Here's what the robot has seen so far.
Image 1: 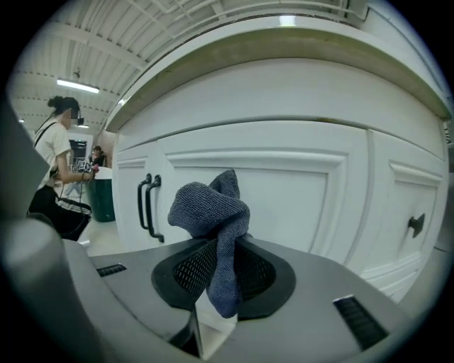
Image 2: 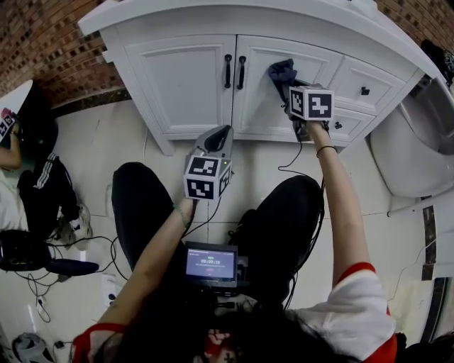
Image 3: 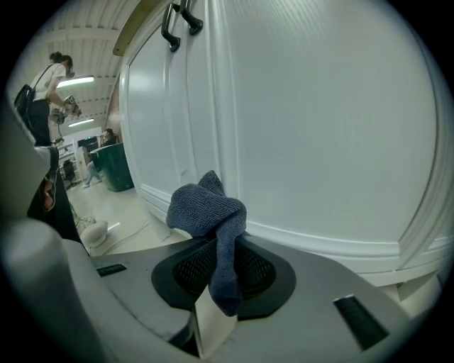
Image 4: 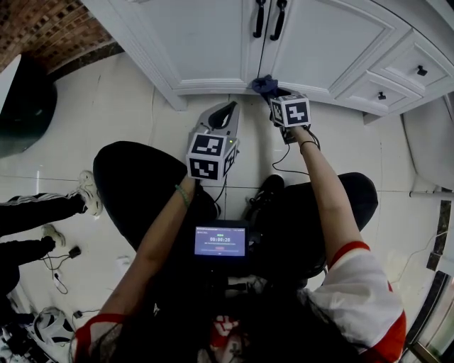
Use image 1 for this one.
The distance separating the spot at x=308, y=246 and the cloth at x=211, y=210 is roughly 4.5 inches.
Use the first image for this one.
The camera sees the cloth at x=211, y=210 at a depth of 3.4 inches.
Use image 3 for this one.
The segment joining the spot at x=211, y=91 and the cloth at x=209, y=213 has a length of 3.9 inches.
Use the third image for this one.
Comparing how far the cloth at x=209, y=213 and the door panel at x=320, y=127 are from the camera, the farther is the cloth.
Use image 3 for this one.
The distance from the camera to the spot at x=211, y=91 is 2.7 inches.
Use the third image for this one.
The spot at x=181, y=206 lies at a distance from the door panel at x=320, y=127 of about 4.4 inches.
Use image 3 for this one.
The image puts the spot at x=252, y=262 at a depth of 2.7 inches.
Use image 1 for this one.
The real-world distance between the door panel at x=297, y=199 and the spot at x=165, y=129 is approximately 8.7 inches.
